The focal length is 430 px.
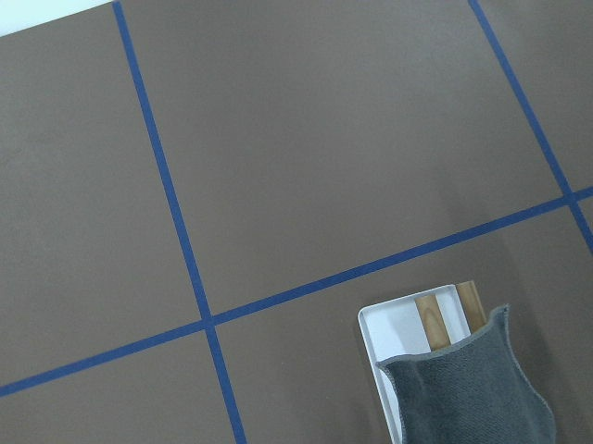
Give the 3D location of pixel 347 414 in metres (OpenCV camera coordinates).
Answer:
(0.050, 0.186, 0.420)

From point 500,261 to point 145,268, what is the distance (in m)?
0.371

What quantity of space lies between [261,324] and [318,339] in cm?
5.9

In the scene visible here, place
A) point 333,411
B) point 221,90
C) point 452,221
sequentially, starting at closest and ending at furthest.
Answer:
point 333,411 → point 452,221 → point 221,90

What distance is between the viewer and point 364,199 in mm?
462

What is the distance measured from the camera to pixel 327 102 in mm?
485

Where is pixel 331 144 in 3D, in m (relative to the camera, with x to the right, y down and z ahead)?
(0.038, -0.088, 0.475)

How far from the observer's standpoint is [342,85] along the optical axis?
19.23 inches

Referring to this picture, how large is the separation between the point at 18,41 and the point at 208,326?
1.335ft

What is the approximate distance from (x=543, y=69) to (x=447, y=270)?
0.851 ft

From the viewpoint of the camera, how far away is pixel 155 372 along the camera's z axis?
0.431 meters

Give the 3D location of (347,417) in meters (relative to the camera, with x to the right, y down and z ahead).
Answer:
(0.050, 0.188, 0.420)

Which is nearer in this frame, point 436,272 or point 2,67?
point 436,272

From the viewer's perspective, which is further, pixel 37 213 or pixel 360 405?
pixel 37 213

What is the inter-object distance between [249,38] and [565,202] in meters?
0.395

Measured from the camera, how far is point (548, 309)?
43.7 centimetres

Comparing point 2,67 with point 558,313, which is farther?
point 2,67

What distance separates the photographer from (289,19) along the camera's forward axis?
0.506m

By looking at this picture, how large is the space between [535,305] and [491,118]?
206 millimetres

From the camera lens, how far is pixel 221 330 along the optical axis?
1.437 ft

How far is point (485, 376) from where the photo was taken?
296 millimetres

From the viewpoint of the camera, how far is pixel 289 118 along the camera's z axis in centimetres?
48.2

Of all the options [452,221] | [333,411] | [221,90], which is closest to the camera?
[333,411]
